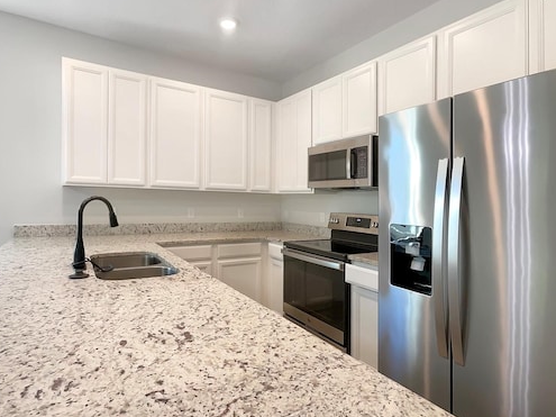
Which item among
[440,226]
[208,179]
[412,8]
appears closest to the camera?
[440,226]

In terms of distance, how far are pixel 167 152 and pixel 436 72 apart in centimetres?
223

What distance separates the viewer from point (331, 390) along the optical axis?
53 cm

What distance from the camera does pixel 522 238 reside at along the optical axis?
130 centimetres

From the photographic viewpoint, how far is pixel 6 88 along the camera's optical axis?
256 centimetres

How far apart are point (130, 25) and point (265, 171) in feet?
5.98

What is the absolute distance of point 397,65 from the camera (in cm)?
236

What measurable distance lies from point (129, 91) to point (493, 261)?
2923mm

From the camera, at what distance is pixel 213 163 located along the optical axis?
3280 mm

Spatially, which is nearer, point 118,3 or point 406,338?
point 406,338

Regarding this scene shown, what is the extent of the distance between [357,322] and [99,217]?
2.47 m

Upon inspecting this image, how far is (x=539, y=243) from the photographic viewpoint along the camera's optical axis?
1256 mm

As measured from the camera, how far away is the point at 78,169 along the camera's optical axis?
2.60 meters

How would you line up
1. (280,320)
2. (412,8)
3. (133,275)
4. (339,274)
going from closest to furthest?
(280,320), (133,275), (339,274), (412,8)

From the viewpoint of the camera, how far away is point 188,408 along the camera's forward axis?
463 millimetres

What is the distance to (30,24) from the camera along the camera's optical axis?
105 inches

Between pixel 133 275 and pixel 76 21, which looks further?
pixel 76 21

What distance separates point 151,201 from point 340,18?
2.38 meters

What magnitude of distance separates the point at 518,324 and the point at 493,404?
36 centimetres

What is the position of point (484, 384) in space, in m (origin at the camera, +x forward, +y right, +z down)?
(1.36, 0.86, 0.74)

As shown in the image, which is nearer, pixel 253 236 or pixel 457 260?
pixel 457 260

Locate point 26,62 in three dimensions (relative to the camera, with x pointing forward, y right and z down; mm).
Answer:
(2653, -2150, -1239)

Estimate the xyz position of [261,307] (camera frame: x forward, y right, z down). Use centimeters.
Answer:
(96, -5, 30)
